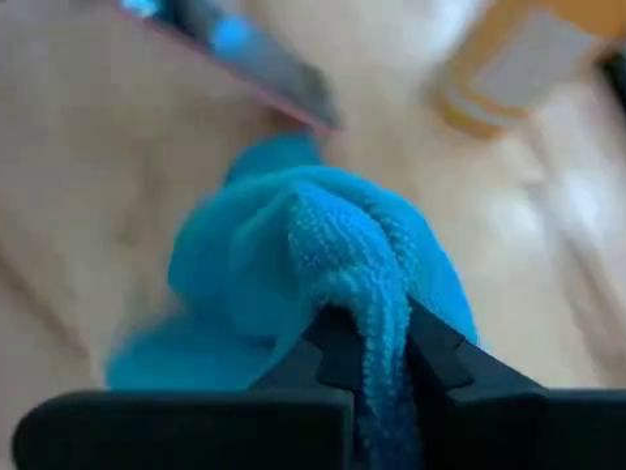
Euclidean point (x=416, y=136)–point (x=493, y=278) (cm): 13
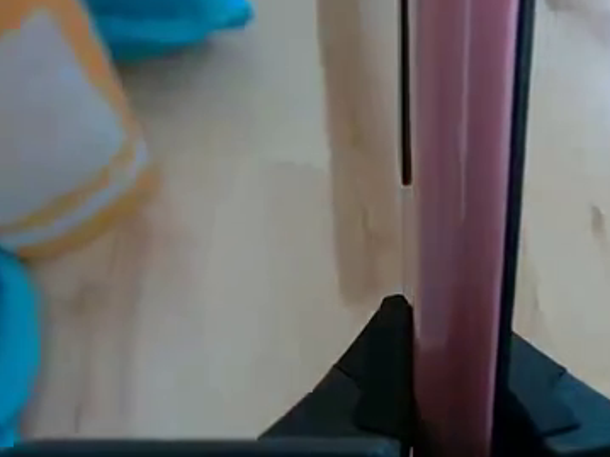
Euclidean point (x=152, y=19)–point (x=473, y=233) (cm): 25
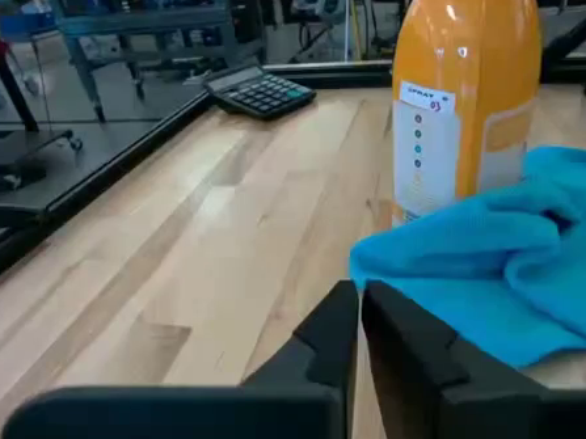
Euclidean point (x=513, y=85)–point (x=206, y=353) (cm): 25
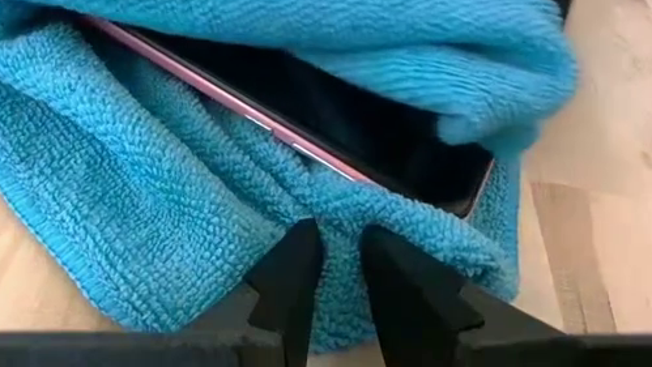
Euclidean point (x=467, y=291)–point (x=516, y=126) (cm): 6
